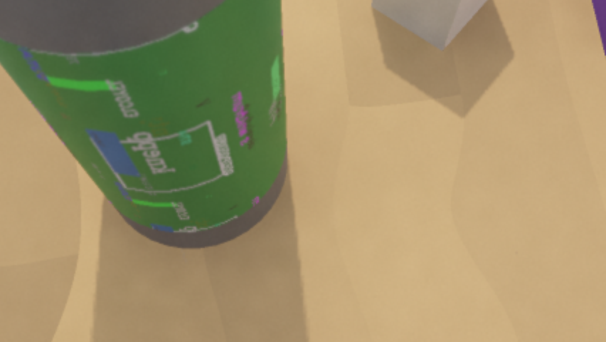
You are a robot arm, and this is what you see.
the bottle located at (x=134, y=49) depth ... 8.6 cm
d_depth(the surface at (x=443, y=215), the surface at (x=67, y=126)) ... 6.8 cm
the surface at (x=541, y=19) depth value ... 20.4 cm
